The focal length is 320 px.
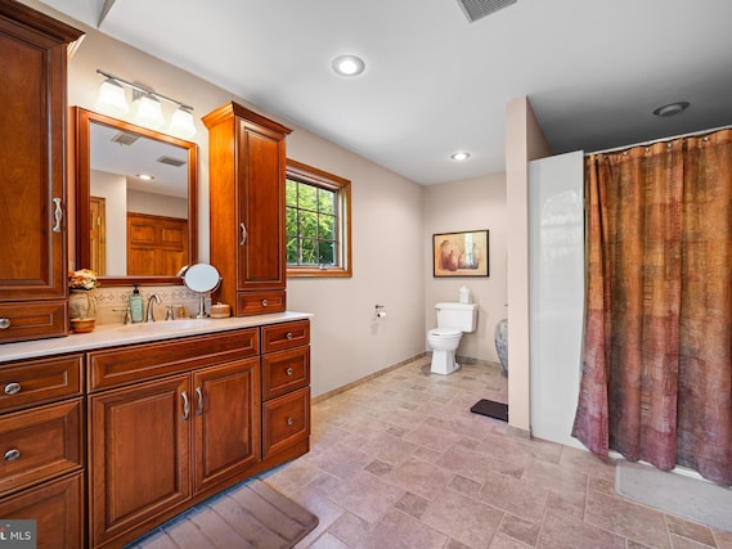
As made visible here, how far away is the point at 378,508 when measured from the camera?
1666 millimetres

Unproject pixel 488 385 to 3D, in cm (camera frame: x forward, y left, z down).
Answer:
(350, -132, 120)

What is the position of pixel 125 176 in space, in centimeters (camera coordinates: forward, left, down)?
(181, 138, -56)

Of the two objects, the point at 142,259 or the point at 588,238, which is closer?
the point at 142,259

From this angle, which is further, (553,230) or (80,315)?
(553,230)

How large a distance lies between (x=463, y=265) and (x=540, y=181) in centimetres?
209

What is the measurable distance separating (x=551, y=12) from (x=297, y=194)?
7.14 ft

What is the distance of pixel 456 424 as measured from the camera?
2.59 meters

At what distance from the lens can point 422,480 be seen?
1.90 metres

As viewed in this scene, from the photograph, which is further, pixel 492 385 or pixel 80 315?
pixel 492 385

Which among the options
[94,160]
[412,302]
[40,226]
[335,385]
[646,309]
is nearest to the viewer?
[40,226]

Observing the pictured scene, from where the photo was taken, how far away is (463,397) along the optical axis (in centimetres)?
314

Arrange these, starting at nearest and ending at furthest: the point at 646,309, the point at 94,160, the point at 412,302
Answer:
1. the point at 94,160
2. the point at 646,309
3. the point at 412,302

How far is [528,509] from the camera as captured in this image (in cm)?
167

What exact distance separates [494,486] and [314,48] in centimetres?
273

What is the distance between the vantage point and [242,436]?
1.80 m

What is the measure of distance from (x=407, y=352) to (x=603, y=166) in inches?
117

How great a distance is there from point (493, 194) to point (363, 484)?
3637 millimetres

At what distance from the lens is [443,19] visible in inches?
66.2

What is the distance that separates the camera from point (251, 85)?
2.23 m

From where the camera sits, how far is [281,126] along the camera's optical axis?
2245 millimetres

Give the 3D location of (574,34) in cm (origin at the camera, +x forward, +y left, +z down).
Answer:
(181, -115, -133)

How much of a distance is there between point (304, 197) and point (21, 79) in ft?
6.52
